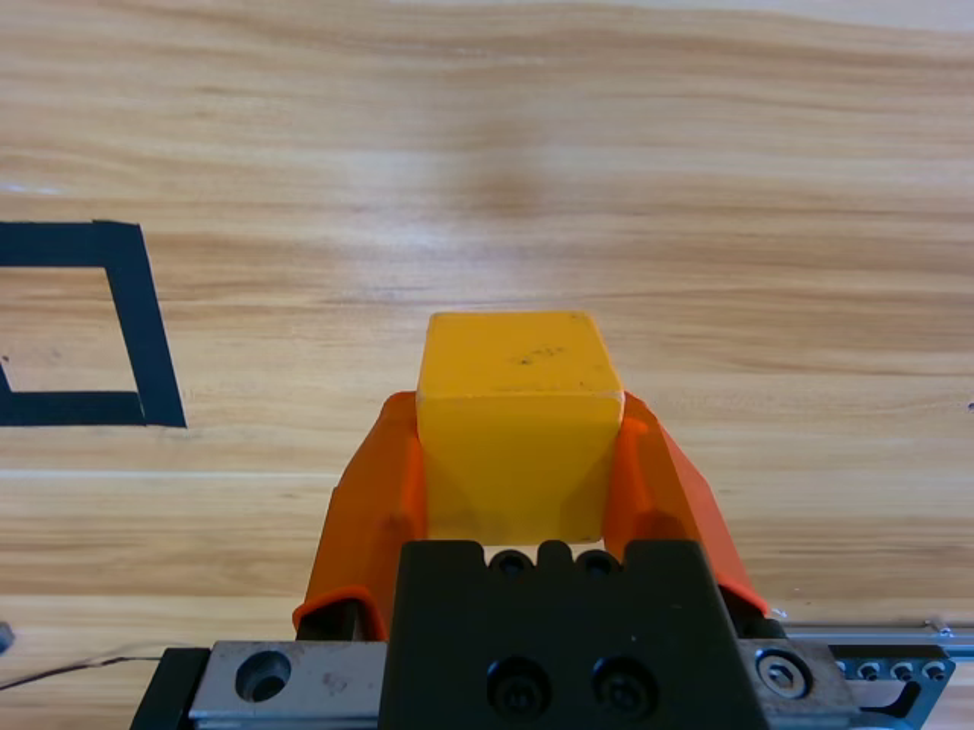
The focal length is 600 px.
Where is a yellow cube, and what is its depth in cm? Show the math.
Pixel: (519, 396)
Edges: (419, 428), (618, 428)
Apparent span = 618 - 419 = 199 px
Physical span ~ 4.0 cm
Distance = focal length * physical span / apparent span = 600 * 4.0 / 199 = 12.1 cm
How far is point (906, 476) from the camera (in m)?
0.321
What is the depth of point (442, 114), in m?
0.234
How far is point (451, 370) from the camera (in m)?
0.124
